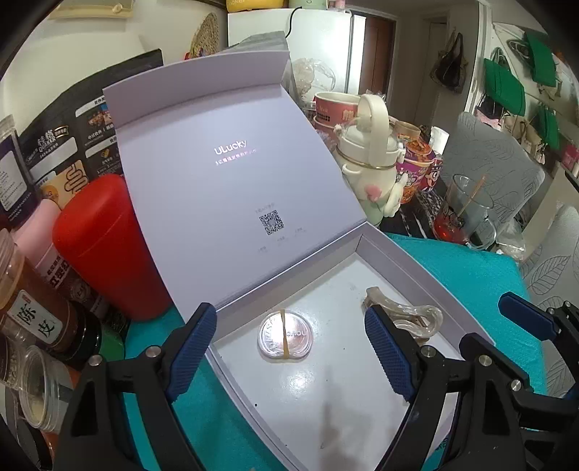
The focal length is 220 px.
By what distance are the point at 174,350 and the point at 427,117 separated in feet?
9.084

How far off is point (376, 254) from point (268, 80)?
26.3cm

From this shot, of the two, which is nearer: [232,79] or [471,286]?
[232,79]

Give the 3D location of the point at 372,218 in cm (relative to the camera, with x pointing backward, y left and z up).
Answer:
(-28.0, -11.2, 3.6)

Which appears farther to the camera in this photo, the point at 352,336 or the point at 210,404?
the point at 352,336

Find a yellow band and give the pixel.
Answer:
[284,338]

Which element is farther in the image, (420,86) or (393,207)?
(420,86)

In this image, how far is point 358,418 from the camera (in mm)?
156

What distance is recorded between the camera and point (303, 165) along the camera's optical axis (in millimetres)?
229

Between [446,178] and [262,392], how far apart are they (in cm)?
85.0

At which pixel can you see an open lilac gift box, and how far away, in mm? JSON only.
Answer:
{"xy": [398, 261], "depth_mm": 232}

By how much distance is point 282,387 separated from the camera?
18.0 cm

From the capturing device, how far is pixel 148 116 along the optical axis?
176 mm

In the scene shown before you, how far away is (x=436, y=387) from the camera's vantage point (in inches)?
1.98

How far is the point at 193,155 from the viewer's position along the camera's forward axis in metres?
0.189

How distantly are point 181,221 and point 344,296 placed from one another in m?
0.189

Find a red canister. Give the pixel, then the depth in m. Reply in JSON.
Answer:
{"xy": [105, 246], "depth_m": 0.139}

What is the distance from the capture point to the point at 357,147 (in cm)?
22.7

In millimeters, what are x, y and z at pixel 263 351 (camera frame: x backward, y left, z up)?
(-197, 24, -102)

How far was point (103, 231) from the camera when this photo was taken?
0.134 m
